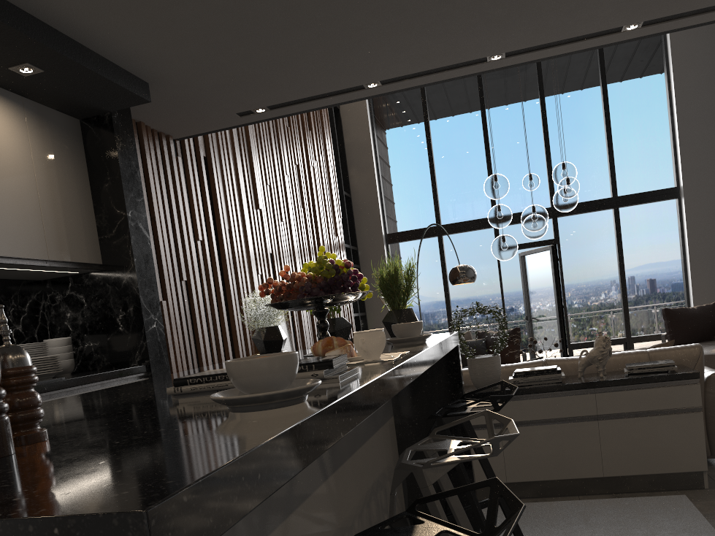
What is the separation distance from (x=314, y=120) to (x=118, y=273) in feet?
16.4

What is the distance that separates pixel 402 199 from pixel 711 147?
4.37m

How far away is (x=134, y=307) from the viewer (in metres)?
3.60

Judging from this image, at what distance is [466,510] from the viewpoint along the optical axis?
2.14 metres

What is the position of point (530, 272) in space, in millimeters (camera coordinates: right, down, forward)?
(2768, 74, 10347)

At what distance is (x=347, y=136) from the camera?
34.0 ft

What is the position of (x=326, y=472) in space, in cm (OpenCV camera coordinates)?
(-8, 54, 164)

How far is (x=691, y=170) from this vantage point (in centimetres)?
916

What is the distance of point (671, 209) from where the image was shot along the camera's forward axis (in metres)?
9.43

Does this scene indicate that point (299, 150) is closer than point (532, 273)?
Yes

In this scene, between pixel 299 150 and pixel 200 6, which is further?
pixel 299 150

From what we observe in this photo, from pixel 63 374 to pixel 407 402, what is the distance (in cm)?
205

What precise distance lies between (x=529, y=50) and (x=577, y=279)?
6365mm

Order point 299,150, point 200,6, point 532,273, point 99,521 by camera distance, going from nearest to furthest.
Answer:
1. point 99,521
2. point 200,6
3. point 299,150
4. point 532,273

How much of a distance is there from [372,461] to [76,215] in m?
2.30

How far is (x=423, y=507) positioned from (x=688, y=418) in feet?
7.58

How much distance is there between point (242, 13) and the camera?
3.02m

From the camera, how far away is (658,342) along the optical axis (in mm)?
9342

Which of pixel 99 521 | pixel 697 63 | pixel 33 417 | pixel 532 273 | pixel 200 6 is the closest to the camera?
pixel 99 521

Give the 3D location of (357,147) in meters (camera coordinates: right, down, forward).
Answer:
(0.00, -1.83, 10.32)

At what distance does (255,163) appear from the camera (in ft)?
19.5

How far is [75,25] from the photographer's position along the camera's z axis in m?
2.92
